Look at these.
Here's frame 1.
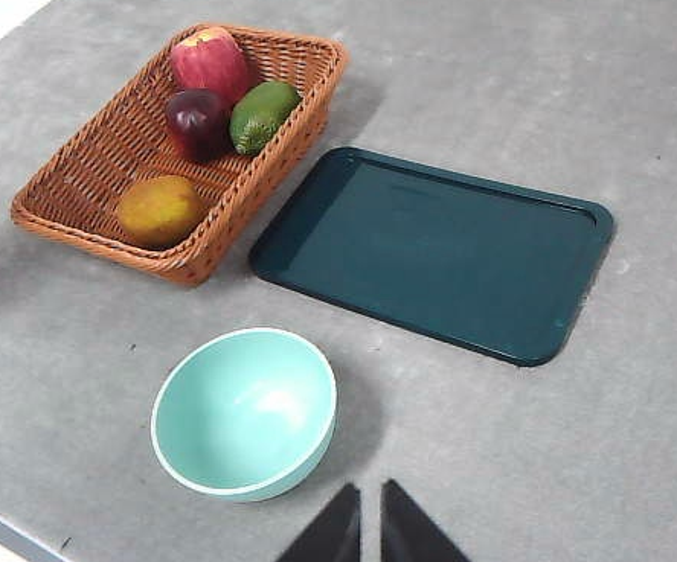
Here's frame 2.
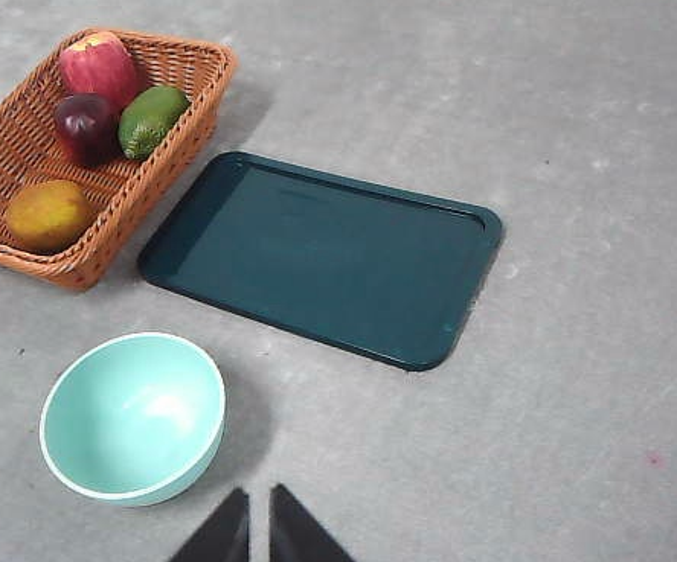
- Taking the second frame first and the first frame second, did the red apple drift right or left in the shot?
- Right.
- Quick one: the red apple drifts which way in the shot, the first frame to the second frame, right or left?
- Left.
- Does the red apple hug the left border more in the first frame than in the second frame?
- No.
